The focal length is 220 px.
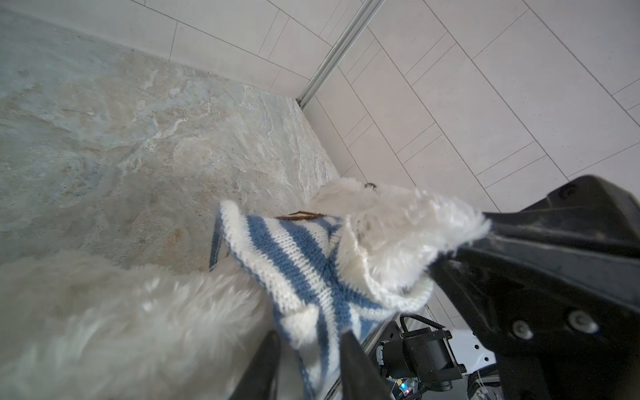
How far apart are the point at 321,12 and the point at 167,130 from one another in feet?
1.733

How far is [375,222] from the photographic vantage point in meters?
0.093

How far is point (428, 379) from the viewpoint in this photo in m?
0.407

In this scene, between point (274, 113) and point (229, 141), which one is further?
point (274, 113)

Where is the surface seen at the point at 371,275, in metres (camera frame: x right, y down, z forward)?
(0.025, 0.023, 0.088)

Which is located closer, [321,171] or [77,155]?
[77,155]

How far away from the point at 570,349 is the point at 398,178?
66.0cm

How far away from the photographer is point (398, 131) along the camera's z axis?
68.9 cm

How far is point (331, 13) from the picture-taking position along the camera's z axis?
0.644m

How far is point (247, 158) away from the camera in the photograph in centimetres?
51.4

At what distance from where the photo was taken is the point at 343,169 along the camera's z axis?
0.824 meters

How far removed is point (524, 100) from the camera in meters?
0.516

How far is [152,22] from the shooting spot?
45.8 centimetres

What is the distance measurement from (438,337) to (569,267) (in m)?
0.388

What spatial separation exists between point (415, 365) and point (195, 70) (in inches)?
30.63

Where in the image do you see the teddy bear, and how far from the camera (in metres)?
(398, 238), 0.085 metres

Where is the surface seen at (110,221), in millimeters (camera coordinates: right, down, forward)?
(-261, 10, 294)
